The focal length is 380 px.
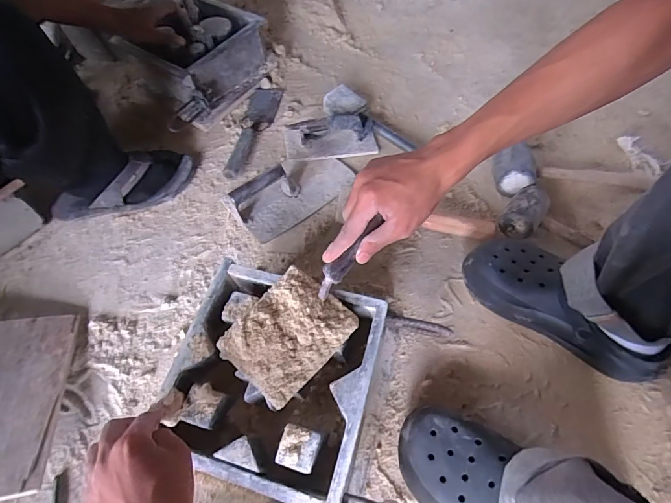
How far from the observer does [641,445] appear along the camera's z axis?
1.540 ft

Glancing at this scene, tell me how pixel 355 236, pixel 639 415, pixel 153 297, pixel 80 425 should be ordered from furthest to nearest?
pixel 153 297
pixel 80 425
pixel 639 415
pixel 355 236

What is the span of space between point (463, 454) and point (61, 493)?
1.705ft

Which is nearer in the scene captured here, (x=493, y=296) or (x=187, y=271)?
(x=493, y=296)

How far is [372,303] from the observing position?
457 mm

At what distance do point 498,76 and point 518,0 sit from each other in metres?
0.320

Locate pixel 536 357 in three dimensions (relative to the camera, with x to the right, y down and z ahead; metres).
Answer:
(0.284, 0.150, 0.531)

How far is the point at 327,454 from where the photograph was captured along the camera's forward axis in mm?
431

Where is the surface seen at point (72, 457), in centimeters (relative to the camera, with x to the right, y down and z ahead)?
(-36.3, 28.4, 51.8)

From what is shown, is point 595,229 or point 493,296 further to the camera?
point 595,229

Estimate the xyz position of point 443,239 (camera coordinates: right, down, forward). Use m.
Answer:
(0.185, -0.021, 0.647)

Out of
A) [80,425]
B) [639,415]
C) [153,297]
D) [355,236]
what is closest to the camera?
[355,236]

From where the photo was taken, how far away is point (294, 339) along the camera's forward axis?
424mm

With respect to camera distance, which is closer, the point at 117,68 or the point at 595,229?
the point at 595,229

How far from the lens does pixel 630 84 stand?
338 millimetres

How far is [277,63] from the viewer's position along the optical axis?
88.1 cm

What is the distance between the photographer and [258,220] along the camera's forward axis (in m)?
0.666

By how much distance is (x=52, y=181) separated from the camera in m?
0.523

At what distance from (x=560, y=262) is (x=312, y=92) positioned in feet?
2.006

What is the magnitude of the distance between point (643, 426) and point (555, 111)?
421 mm

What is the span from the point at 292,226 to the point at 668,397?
1.933 ft

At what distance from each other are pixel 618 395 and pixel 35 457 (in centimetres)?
76.2

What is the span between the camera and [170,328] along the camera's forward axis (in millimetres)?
595
